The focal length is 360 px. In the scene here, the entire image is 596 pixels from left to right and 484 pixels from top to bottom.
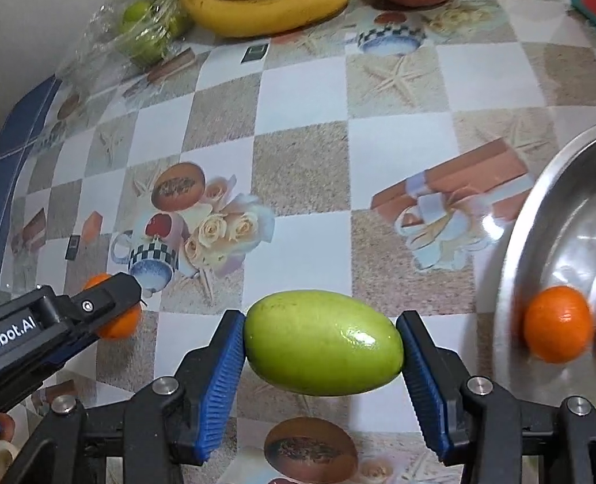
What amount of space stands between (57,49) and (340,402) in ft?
2.10

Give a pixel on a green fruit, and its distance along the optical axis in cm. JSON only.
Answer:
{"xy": [323, 342], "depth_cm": 10.2}

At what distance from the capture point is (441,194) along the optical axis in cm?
18.3

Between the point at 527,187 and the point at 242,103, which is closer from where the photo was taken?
the point at 527,187

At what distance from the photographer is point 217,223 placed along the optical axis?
23.2 centimetres

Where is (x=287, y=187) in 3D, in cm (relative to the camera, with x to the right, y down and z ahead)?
(-0.7, -3.4, 22.0)

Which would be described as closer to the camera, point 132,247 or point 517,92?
point 517,92

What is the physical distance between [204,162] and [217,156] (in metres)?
0.01

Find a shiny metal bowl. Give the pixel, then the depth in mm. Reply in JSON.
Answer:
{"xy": [539, 201], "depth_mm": 135}

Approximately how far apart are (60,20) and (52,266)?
15.49 inches

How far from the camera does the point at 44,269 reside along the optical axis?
0.30 metres

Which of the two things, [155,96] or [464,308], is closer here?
[464,308]

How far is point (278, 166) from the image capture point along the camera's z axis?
22.6cm

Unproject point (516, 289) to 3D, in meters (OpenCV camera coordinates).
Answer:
(0.095, 0.022, 0.133)

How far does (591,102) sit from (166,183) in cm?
31.6

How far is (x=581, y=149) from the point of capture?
132mm

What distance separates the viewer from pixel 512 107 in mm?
180

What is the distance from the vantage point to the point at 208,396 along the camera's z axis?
7.6 cm

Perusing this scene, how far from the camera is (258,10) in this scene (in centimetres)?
24.9
